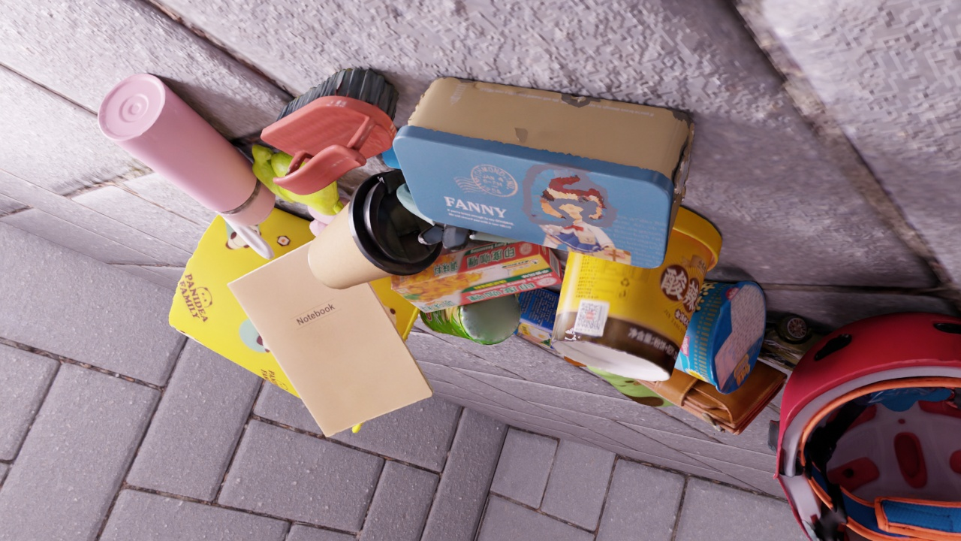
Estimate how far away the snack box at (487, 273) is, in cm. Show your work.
Edges: (394, 291), (556, 256)
Actual size across the view ≈ 16.6 cm
Size in pixels = √((556 − 394)² + (291 − 256)²) = 166 px
Focal length ≈ 690 px
Depth = focal length × actual size / size in pixels = 690 × 16.6 / 166 = 69.0 cm
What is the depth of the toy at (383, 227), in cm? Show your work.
Edges: (354, 193), (438, 256)
Actual size across the view ≈ 11.1 cm
Size in pixels = √((438 − 354)² + (256 − 193)²) = 105 px
Depth = focal length × actual size / size in pixels = 690 × 11.1 / 105 = 72.9 cm
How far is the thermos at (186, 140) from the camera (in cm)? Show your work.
Edges: (108, 92), (271, 210)
Actual size across the view ≈ 19.3 cm
Size in pixels = √((271 − 108)² + (210 − 92)²) = 201 px
Depth = focal length × actual size / size in pixels = 690 × 19.3 / 201 = 66.3 cm
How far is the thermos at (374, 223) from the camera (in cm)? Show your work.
Edges: (318, 280), (425, 220)
Actual size across the view ≈ 11.2 cm
Size in pixels = √((425 − 318)² + (280 − 220)²) = 123 px
Depth = focal length × actual size / size in pixels = 690 × 11.2 / 123 = 62.8 cm
